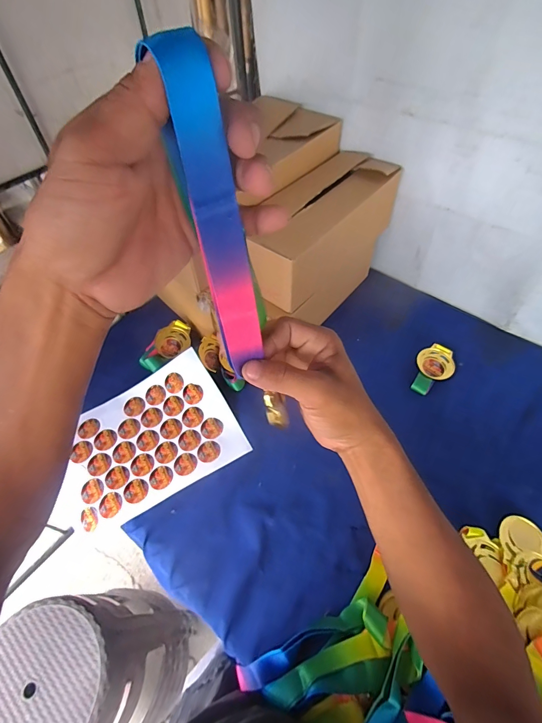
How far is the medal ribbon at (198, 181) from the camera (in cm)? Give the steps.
Endpoints: (162, 32), (262, 357)
Actual size ≈ 20.1 cm
Apparent size = √((262 - 162)² + (357 - 32)²) = 340 px
Focal length ≈ 350 px
Depth = focal length × actual size / apparent size = 350 × 20.1 / 340 = 20.7 cm
